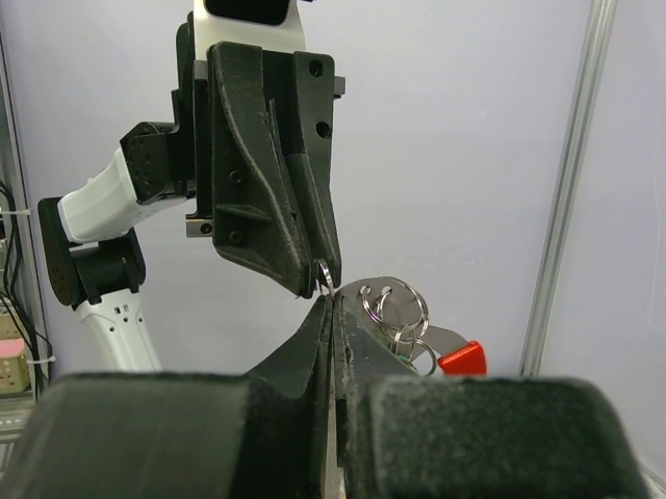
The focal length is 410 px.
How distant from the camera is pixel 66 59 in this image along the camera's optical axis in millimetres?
607

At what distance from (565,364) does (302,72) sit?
3.029 ft

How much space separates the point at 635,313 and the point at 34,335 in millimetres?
1055

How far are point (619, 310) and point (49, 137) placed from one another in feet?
3.38

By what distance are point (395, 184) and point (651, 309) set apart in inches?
19.62

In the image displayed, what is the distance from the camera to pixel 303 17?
67.0 cm

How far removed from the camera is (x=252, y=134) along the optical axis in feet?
0.59

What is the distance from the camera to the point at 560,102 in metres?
0.82

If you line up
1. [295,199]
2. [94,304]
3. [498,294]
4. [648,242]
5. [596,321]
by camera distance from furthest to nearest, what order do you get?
[498,294] → [596,321] → [648,242] → [94,304] → [295,199]

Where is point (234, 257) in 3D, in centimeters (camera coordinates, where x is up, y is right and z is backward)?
(-0.1, -5.0, -19.9)

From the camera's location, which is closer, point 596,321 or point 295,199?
point 295,199

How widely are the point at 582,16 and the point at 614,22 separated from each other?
0.06 metres

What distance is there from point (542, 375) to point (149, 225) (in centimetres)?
91.6

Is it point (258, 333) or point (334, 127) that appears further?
point (258, 333)

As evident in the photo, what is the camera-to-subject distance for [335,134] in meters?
0.73

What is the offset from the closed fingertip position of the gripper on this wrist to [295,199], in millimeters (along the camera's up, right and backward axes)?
(42, -17, -21)

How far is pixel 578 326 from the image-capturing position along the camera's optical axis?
2.794 ft

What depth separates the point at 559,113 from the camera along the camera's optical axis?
32.59 inches

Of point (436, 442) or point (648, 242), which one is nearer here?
point (436, 442)

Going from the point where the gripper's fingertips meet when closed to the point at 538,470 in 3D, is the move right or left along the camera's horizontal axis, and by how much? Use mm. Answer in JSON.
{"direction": "right", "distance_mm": 16}

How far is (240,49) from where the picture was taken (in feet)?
0.61

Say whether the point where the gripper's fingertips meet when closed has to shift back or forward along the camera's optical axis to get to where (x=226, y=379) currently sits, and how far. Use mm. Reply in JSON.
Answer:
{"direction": "back", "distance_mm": 115}

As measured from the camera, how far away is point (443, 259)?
0.86 metres

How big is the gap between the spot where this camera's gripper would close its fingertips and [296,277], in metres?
0.02

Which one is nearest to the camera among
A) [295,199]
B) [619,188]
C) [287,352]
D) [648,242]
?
[287,352]

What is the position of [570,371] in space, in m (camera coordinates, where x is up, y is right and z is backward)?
(-0.251, 0.500, -0.862)

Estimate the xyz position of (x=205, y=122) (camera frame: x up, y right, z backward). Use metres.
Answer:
(0.067, -0.067, -0.207)
